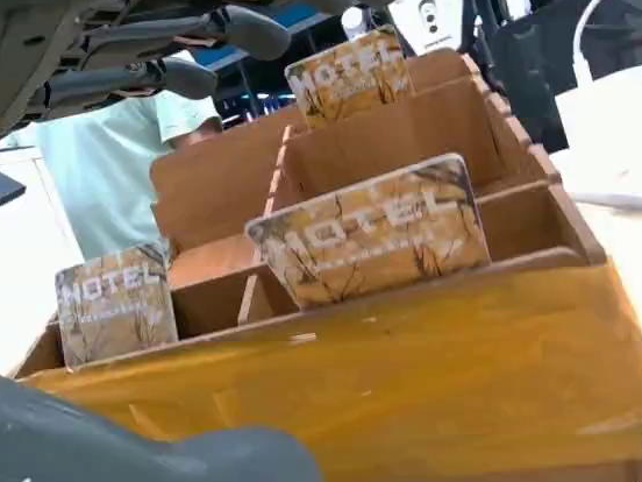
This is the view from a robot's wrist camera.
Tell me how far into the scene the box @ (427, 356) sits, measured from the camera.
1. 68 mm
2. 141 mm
2
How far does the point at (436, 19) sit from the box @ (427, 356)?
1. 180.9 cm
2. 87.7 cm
1
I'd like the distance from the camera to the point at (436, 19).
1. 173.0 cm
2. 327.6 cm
1
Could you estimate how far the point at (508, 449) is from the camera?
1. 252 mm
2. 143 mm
2
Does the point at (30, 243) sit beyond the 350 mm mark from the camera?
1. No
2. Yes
2
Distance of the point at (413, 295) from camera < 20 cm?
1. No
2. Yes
2
